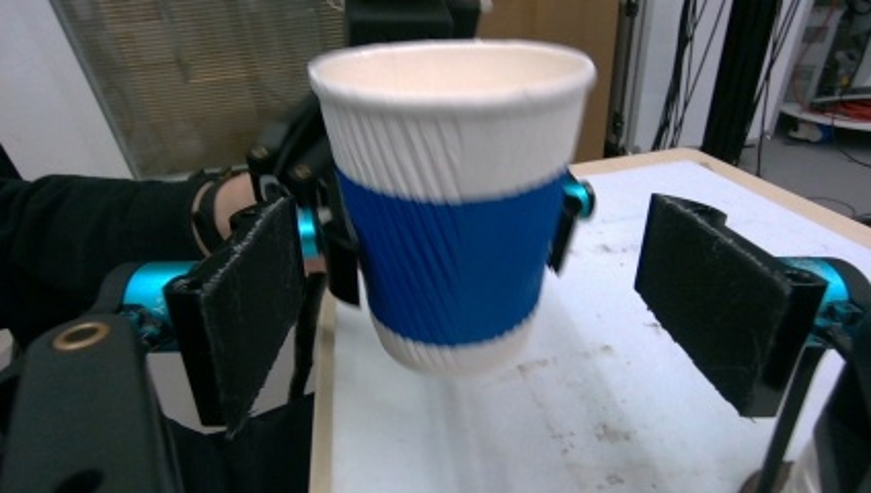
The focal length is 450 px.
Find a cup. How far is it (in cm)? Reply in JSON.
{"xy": [452, 114], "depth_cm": 9.8}
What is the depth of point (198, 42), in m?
1.828
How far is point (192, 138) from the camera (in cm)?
199.0
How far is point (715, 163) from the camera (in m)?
0.636
